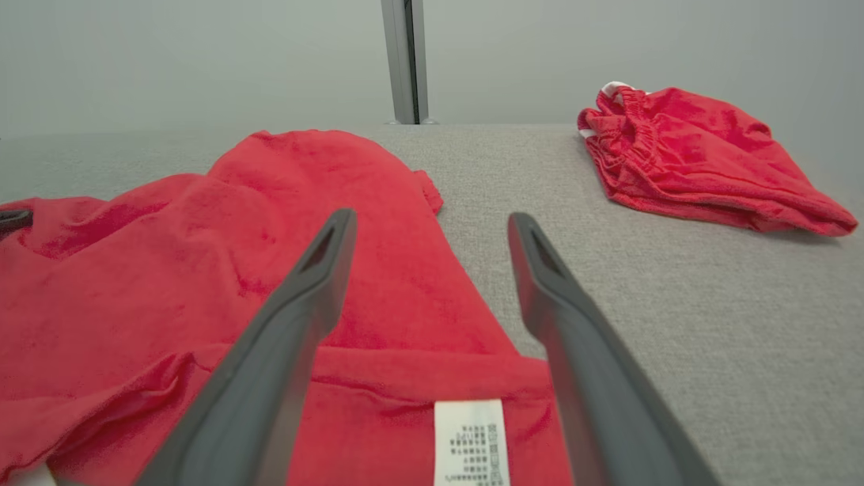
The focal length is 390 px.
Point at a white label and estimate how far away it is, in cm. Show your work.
Pixel: (471, 451)
Endpoints: (435, 444), (505, 444)
Size in the image = 505 − 435 = 70 px
True size ≈ 2.5 cm
Distance from the camera = focal length × true size ÷ size in the image = 390 × 2.5 ÷ 70 = 13.9 cm
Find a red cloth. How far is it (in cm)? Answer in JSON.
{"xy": [95, 309], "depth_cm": 18.1}
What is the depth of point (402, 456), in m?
0.137
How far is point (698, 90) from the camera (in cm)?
61.8
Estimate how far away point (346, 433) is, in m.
0.145
